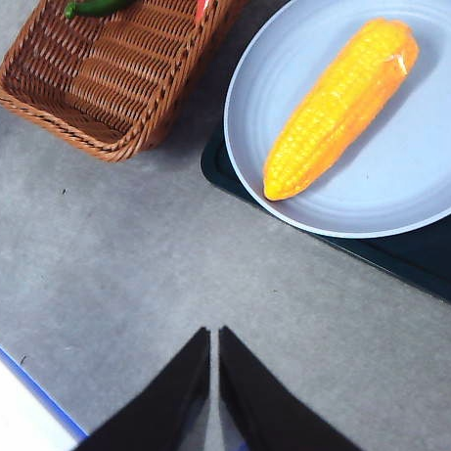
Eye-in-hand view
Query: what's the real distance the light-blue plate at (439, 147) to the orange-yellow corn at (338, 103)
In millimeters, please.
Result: 74 millimeters
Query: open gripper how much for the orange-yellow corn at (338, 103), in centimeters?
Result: 4.4 centimeters
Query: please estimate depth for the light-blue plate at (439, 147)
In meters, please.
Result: 0.289 meters
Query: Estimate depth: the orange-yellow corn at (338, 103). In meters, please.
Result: 0.279 meters
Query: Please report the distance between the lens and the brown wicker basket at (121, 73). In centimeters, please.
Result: 41.4 centimeters
